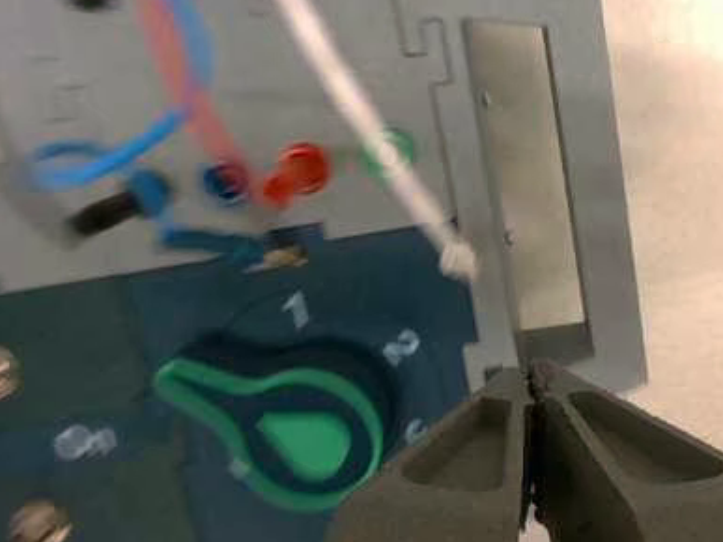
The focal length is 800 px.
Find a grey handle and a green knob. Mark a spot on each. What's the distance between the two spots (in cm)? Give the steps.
Grey handle: pixel (538, 169), depth ~ 29.2 cm
Green knob: pixel (284, 430), depth ~ 21.8 cm
Offset across the image ~ 10.9 cm
Depth offset = 29.2 - 21.8 = 7.4 cm
Total distance = sqrt(offset across the image**2 + depth offset**2) = sqrt(10.9**2 + 7.4**2) = 13.2 cm
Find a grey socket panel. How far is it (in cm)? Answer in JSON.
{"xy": [70, 208], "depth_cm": 22.4}
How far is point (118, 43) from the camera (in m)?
0.21
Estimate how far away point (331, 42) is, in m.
0.21
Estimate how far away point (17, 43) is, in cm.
21.1
